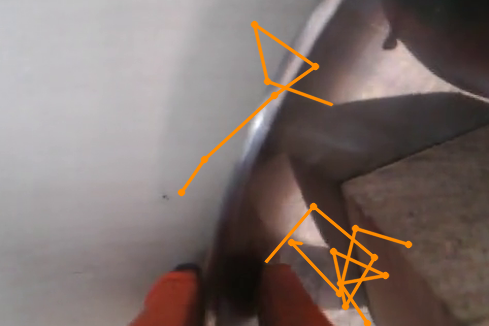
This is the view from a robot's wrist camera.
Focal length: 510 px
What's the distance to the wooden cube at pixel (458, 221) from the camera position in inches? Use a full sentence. From the viewpoint of this photo, the wooden cube at pixel (458, 221) is 3.5 inches away.
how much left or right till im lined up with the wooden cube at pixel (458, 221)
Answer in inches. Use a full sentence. I need to move sideways to line up with the wooden cube at pixel (458, 221), and the move is 1.5 inches to the right.
